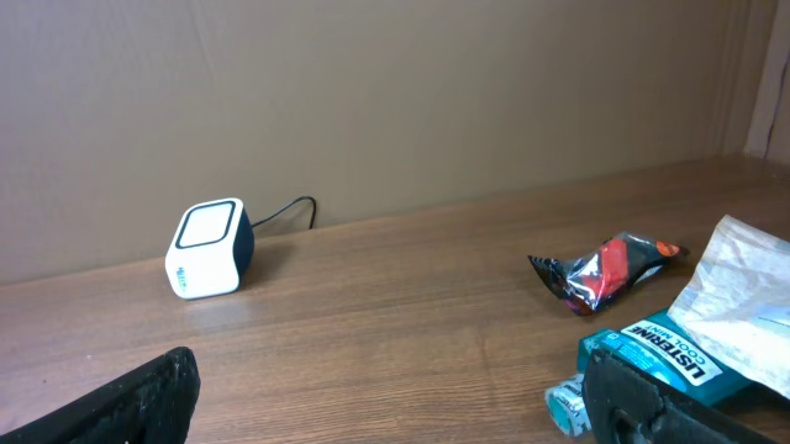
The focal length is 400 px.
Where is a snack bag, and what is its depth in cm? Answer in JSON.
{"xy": [588, 279], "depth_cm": 37.7}
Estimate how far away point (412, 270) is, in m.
0.481
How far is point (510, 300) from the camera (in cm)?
39.9
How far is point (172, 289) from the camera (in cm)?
54.9
